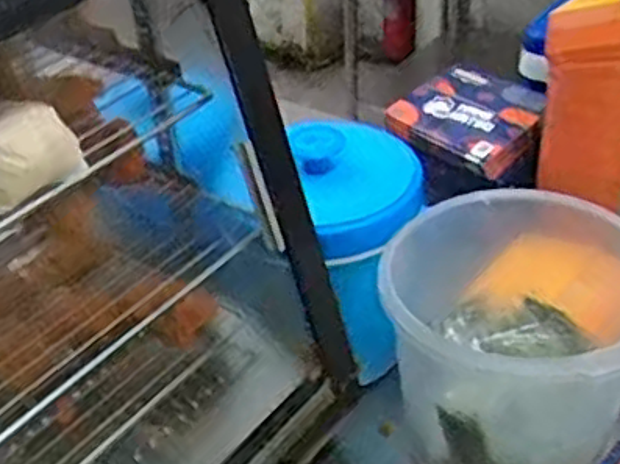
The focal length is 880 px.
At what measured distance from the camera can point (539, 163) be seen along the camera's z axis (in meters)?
1.147

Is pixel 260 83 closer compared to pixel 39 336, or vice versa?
pixel 260 83

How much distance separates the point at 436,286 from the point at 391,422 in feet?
0.509

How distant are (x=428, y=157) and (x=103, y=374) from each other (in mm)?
540

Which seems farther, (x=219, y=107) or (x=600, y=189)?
(x=600, y=189)

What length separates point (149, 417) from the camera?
0.809 metres

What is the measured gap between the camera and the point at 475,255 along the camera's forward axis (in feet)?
3.206

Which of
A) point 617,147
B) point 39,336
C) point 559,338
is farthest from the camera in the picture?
point 617,147

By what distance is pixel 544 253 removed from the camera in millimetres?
1109

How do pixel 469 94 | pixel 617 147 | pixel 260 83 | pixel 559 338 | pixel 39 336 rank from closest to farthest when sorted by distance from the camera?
1. pixel 260 83
2. pixel 39 336
3. pixel 559 338
4. pixel 617 147
5. pixel 469 94

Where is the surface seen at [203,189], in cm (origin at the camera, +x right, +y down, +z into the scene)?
(-10.0, -4.0, 82.2)

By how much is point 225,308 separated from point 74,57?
0.938 feet

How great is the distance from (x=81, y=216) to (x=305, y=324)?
263mm

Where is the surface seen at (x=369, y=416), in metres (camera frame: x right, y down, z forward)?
(0.064, 0.201, 0.950)

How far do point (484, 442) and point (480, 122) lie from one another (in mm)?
483

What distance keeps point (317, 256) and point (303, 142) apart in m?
0.160

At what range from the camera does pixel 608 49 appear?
1000 millimetres

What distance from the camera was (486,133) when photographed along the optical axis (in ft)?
3.731

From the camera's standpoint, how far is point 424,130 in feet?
3.866

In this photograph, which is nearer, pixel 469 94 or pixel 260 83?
pixel 260 83

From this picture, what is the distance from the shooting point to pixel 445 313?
945mm

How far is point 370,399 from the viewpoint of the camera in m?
0.943

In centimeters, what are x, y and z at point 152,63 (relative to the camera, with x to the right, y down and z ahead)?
(-14.0, -15.0, 77.9)
